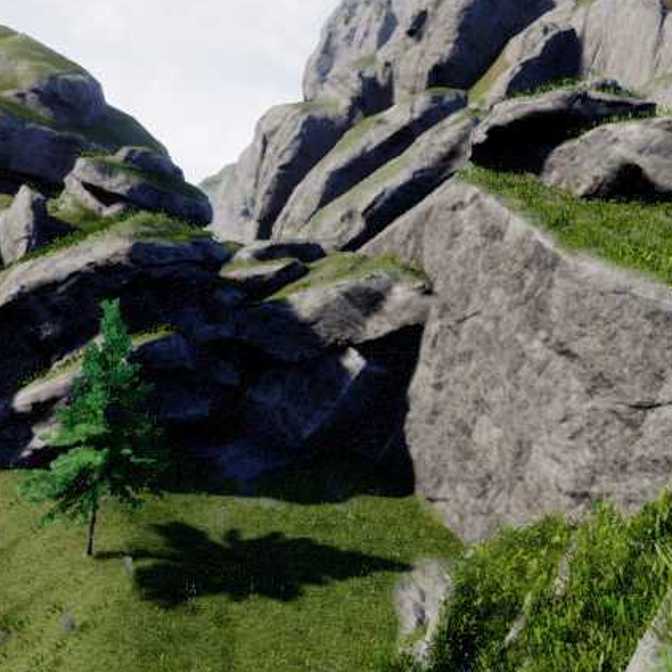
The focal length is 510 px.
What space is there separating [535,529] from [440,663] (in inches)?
221

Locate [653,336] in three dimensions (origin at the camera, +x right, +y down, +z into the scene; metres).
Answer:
(10.60, -0.01, 16.08)

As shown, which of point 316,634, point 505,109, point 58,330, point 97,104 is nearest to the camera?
point 316,634

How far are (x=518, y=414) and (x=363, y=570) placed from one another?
32.5 ft

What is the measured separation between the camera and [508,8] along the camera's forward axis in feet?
200

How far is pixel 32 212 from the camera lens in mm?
31413

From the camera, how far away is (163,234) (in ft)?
88.9

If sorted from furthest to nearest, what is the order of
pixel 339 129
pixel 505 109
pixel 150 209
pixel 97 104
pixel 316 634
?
1. pixel 339 129
2. pixel 97 104
3. pixel 150 209
4. pixel 505 109
5. pixel 316 634

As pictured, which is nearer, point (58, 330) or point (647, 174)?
point (647, 174)

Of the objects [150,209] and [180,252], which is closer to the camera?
[180,252]

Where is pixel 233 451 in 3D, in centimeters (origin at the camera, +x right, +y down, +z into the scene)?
(-612, 685, 3360)

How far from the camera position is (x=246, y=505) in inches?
1108

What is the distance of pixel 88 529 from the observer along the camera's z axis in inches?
976

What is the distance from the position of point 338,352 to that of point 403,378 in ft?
14.7

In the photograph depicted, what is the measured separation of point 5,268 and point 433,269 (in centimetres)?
2460

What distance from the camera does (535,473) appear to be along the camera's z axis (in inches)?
838

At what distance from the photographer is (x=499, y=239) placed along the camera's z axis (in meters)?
23.7

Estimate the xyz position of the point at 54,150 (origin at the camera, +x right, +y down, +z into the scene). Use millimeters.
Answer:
(-26457, -17981, 49538)

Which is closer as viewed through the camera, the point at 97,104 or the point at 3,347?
the point at 3,347

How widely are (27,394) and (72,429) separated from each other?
8.57 meters

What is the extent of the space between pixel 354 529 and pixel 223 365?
11.8 metres

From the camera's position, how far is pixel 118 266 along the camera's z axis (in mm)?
26178

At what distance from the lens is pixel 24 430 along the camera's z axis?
29.0m
